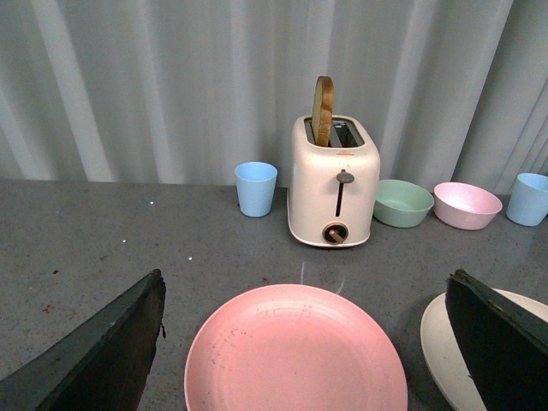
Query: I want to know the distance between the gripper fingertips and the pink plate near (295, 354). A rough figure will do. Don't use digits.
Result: Thirteen inches.
